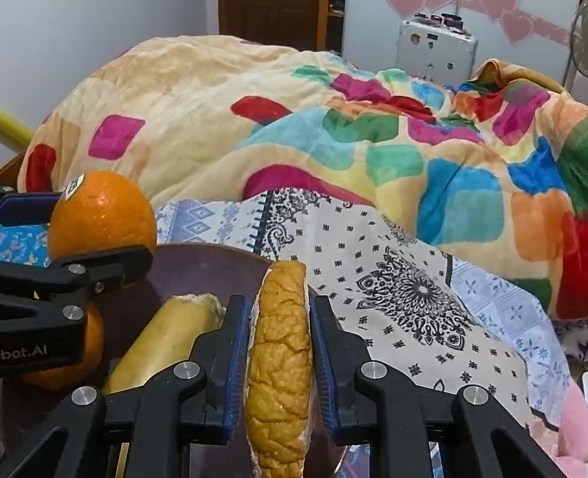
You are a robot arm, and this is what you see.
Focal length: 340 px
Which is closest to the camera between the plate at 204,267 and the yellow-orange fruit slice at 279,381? yellow-orange fruit slice
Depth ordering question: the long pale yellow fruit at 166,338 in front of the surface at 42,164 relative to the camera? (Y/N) Y
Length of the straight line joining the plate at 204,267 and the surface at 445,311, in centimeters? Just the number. 16.7
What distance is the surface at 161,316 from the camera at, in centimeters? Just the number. 15.3
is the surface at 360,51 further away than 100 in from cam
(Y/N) N
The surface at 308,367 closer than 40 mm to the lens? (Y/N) N
